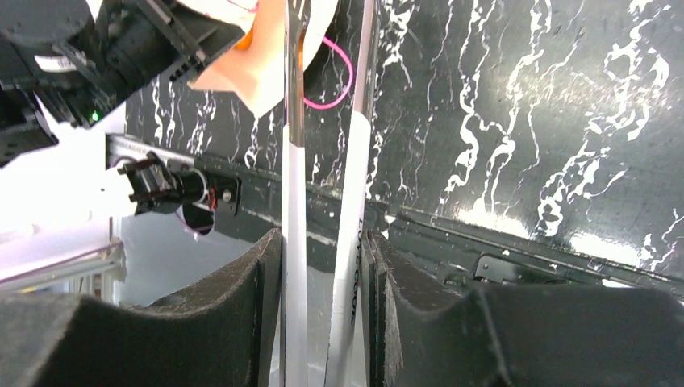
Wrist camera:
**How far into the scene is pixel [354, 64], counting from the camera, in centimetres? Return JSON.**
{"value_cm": 48.7}

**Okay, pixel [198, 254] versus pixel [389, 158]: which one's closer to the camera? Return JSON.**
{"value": "pixel [389, 158]"}

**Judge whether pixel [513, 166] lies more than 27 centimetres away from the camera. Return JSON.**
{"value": true}

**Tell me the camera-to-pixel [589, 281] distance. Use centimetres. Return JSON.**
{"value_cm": 38.4}

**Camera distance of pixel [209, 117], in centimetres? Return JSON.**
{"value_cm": 63.7}

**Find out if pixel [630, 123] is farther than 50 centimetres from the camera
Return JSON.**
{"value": false}

